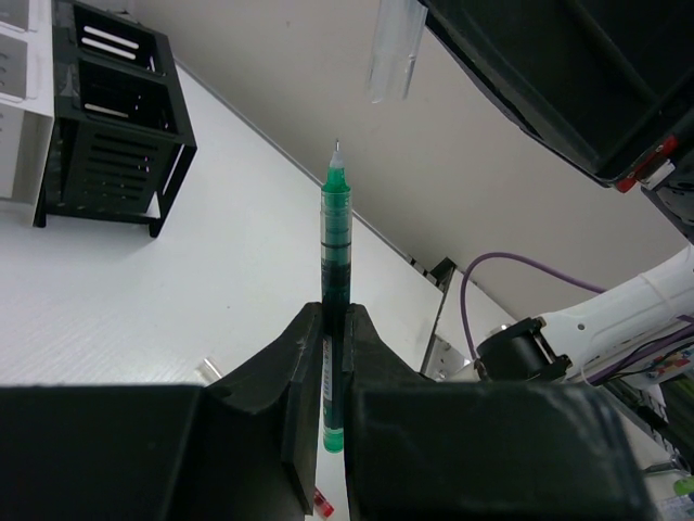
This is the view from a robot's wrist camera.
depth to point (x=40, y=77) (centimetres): 32.2
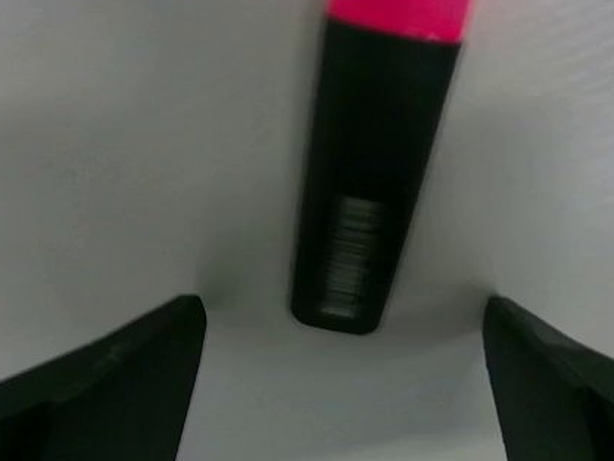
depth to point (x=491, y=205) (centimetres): 13.4
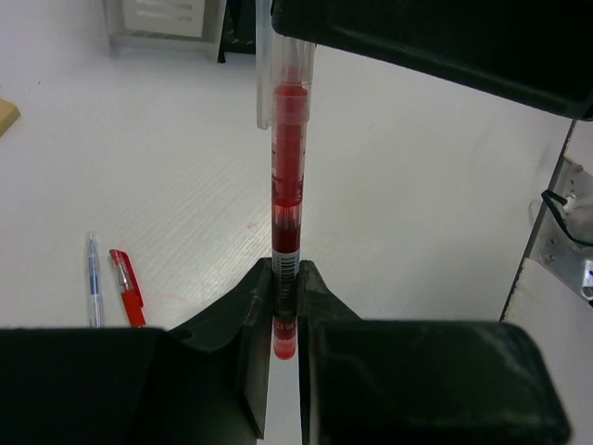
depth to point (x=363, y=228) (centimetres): 37.4
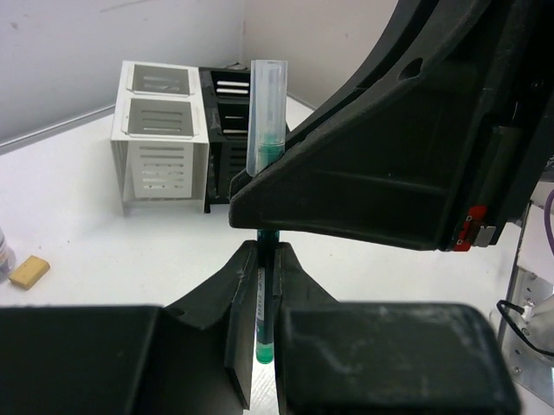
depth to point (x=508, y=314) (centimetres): 45.9
